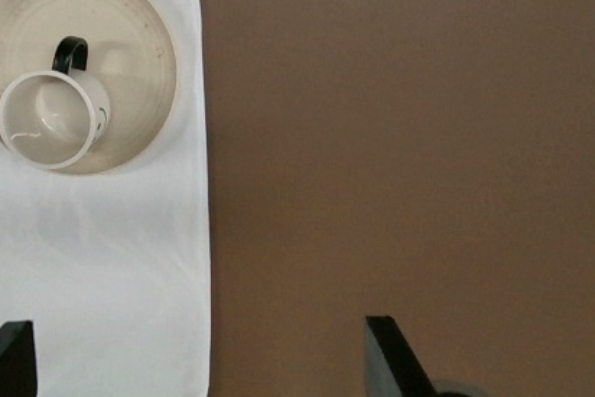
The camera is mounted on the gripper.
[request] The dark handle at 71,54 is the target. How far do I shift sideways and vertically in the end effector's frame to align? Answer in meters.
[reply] 0.148 to the left, 0.084 up
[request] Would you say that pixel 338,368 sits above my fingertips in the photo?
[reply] no
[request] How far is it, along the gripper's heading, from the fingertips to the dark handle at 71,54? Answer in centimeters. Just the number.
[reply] 39.6
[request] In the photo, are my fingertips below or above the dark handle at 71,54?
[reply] below
